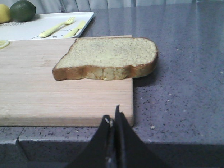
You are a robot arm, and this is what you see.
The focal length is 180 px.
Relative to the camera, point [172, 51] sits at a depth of 33.1 cm.
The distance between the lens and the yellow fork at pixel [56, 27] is 48.5 cm.
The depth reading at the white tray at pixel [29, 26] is 54.9 cm.
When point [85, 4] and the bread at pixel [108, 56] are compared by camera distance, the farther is point [85, 4].
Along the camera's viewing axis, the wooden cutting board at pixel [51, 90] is 22.7 cm out.
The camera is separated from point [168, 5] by 67.4 cm.
